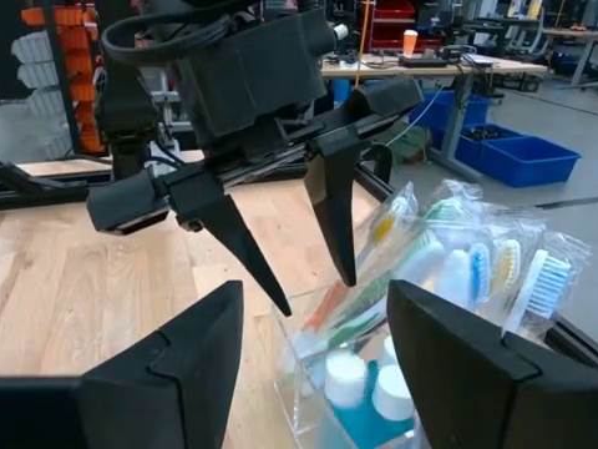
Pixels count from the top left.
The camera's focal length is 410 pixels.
(1) How much further away from here is the station at pixel (310,362) than the spot at (219,323)?
(A) 180 mm
(B) 99 mm
(C) 591 mm
(D) 326 mm
Solution: A
(2) Which one is closer up, the spot at (466,334) or the spot at (42,144)?
(A) the spot at (42,144)
(B) the spot at (466,334)
Solution: B
(3) In this picture, how far from the camera is the spot at (232,136)?
(A) 750 mm
(B) 193 mm
(C) 381 mm
(D) 98 mm
Solution: B
(4) What's the camera's distance to the spot at (395,104)?
(A) 212 mm
(B) 115 mm
Solution: A
